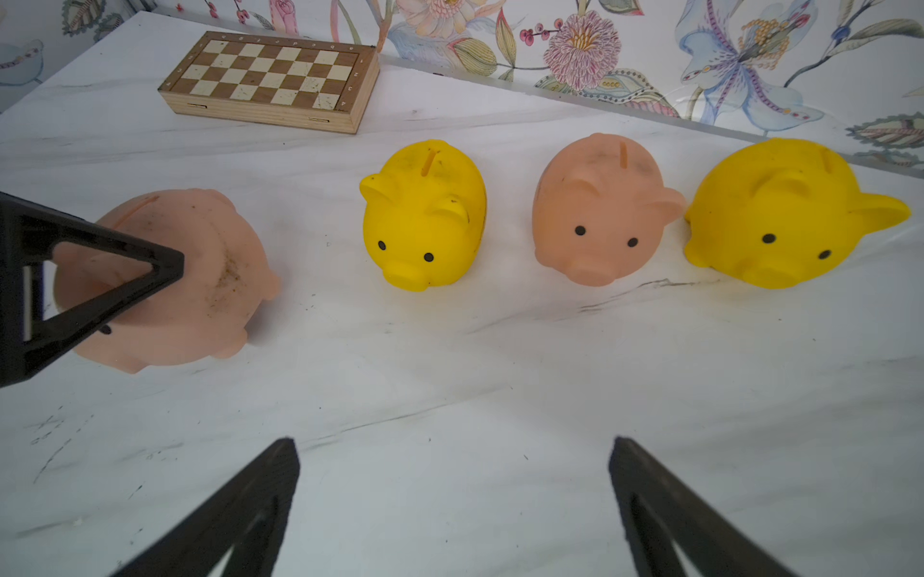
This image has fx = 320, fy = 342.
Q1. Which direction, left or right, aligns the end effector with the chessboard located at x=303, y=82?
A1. Left

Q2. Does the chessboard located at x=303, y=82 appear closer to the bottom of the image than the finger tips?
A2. No

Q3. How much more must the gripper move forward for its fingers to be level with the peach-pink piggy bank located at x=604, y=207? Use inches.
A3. 6.4 in

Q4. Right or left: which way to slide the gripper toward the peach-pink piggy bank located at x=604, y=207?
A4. Right

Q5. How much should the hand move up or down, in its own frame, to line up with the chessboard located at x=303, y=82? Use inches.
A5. Up by 4.3 in

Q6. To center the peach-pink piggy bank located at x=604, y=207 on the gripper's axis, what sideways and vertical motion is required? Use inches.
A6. Right by 4.2 in and up by 1.1 in

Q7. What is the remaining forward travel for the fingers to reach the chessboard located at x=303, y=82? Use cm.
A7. 38.4 cm

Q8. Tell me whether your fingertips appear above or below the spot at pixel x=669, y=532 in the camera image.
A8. Above

